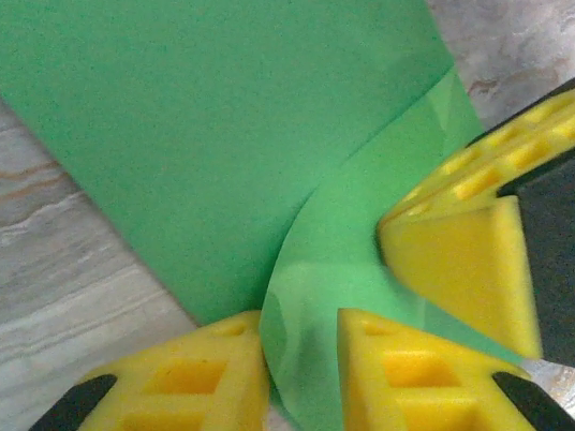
The remaining forward travel before the fingers are even with the paper at (329, 269) is 1.4 cm.
Aligning the claw with the paper at (329, 269) in the gripper frame takes 0.7 cm to the right and 0.6 cm up.
